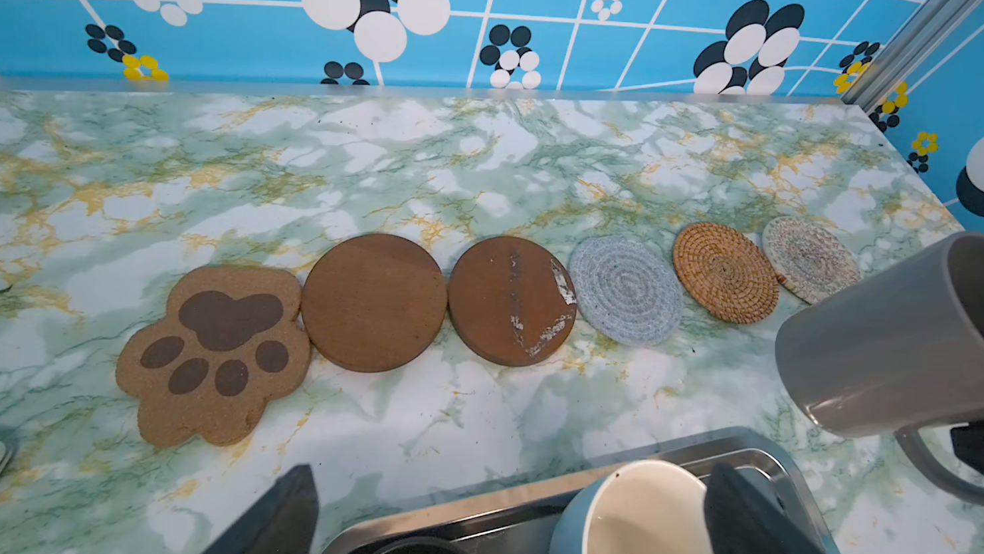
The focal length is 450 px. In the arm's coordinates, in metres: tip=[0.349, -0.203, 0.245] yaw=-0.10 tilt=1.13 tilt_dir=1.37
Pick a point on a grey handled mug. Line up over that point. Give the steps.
Grey handled mug: at (953, 340)
Where the gripper would land: (443, 551)
Offset right in the picture ~ 0.212 m
Offset up in the picture ~ 0.065 m
Picture right, in the arm's axes = (cos(yaw), sin(yaw)) = (cos(-0.10), sin(-0.10)) = (0.995, -0.100)
Picture up, in the arm's axes = (-sin(yaw), cos(yaw)) = (0.100, 0.995)
Move = offset right * picture right + offset up * picture up = 0.212 * (0.995, -0.100) + 0.065 * (0.100, 0.995) = (0.217, 0.043) m
Goal = tip + move = (0.349, -0.203) + (0.217, 0.043) = (0.566, -0.160) m
Distance to move = sqrt(0.217**2 + 0.043**2) = 0.221 m
Already lined up (within 0.02 m)? 0.221 >= 0.02, so no
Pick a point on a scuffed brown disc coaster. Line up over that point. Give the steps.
Scuffed brown disc coaster: at (377, 285)
Where the gripper would land: (443, 551)
Offset right in the picture ~ -0.059 m
Offset up in the picture ~ 0.170 m
Picture right, in the arm's axes = (cos(yaw), sin(yaw)) = (cos(-0.10), sin(-0.10)) = (0.995, -0.100)
Picture up, in the arm's axes = (-sin(yaw), cos(yaw)) = (0.100, 0.995)
Move = offset right * picture right + offset up * picture up = -0.059 * (0.995, -0.100) + 0.170 * (0.100, 0.995) = (-0.042, 0.175) m
Goal = tip + move = (0.349, -0.203) + (-0.042, 0.175) = (0.307, -0.028) m
Distance to move = sqrt((-0.042)**2 + 0.175**2) = 0.180 m
Already lined up (within 0.02 m)? 0.180 >= 0.02, so no
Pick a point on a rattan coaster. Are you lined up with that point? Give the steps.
Rattan coaster: at (727, 274)
Where the gripper would land: (443, 551)
Offset right in the picture ~ 0.265 m
Offset up in the picture ~ 0.216 m
Picture right, in the arm's axes = (cos(yaw), sin(yaw)) = (cos(-0.10), sin(-0.10)) = (0.995, -0.100)
Picture up, in the arm's axes = (-sin(yaw), cos(yaw)) = (0.100, 0.995)
Move = offset right * picture right + offset up * picture up = 0.265 * (0.995, -0.100) + 0.216 * (0.100, 0.995) = (0.285, 0.188) m
Goal = tip + move = (0.349, -0.203) + (0.285, 0.188) = (0.634, -0.015) m
Distance to move = sqrt(0.285**2 + 0.188**2) = 0.341 m
Lined up (within 0.02 m)? 0.341 >= 0.02, so no
